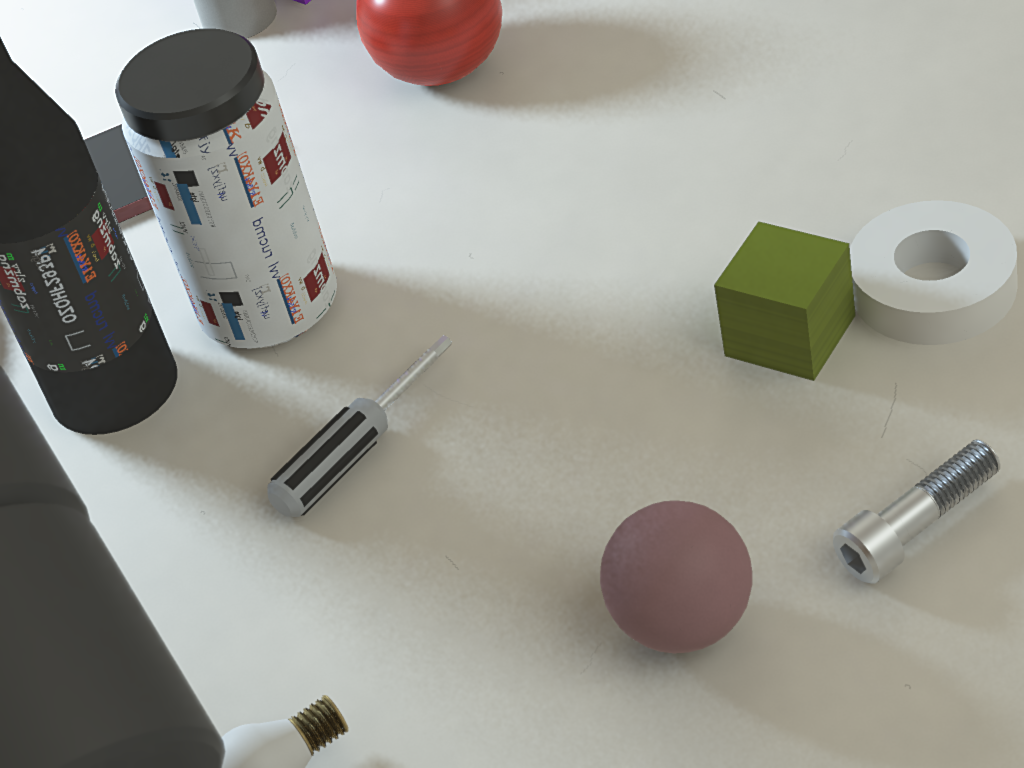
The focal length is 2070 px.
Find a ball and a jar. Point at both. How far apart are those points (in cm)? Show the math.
Ball: at (676, 576), depth ≈ 74.4 cm
Jar: at (226, 187), depth ≈ 87.3 cm
Difference across the image ≈ 23.5 cm
Depth difference = 87.3 - 74.4 = 12.9 cm
Straight-line distance = √(difference across the image² + depth difference²) = √(23.5² + 12.9²) = 26.8 cm
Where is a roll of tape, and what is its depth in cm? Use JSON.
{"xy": [936, 300], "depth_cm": 86.2}
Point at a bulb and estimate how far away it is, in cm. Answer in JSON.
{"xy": [284, 738], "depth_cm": 75.4}
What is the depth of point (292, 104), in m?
1.074
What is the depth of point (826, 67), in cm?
101.6
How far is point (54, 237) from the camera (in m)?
0.847
